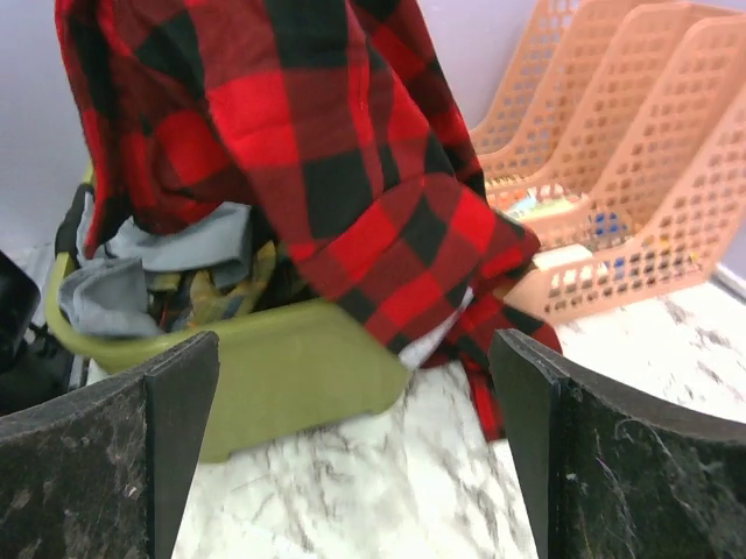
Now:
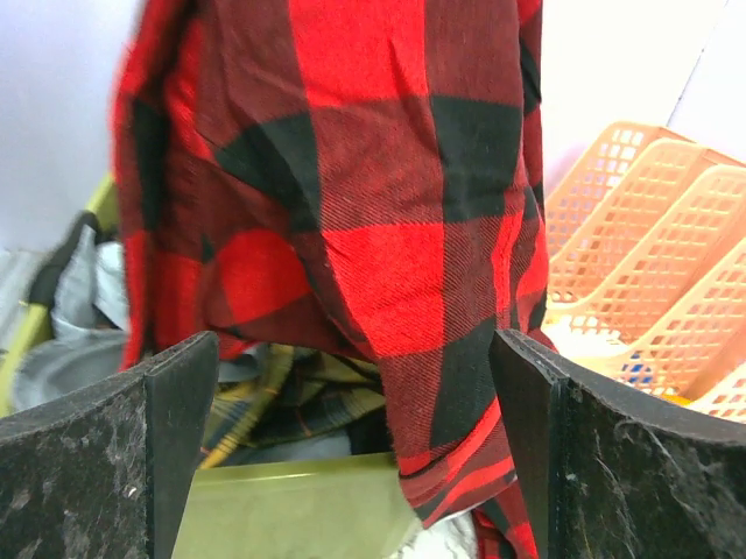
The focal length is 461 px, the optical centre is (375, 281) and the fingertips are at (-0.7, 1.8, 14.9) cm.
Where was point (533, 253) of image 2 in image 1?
[393, 100]
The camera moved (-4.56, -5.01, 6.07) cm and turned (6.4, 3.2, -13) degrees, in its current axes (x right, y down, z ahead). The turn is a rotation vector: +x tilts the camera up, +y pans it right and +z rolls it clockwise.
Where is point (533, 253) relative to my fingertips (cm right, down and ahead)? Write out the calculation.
In image 1: (393, 100)
Lens distortion: small
With the camera's turn undone = (393, 100) rotated by (-6.4, -3.2, 13) degrees = (400, 163)
Shift in x = 400 - 533 = -133 px
Pixels from centre = 400 - 375 = 25 px
Depth = (focal length * move right - pixels from centre * move ahead) / shift = (461 * (-4.56) - 25 * 6.07) / (-133) = (-2102.16 - 151.75) / (-133) = -2253.91 / (-133) = 16.9 cm
Right of the camera = (x - centre x) * depth / focal length = (533 - 375) * 16.9 / 461 = 5.8 cm
Down from the camera = (y - centre y) * depth / focal length = (253 - 281) * 16.9 / 461 = -1.0 cm
Offset = (right, down, depth) - fingertips = (5.8, -1.0, 16.9) - (-0.7, 1.8, 14.9) = (6.5, -2.8, 2.0) cm
Would the fingertips close on that exact spot? no
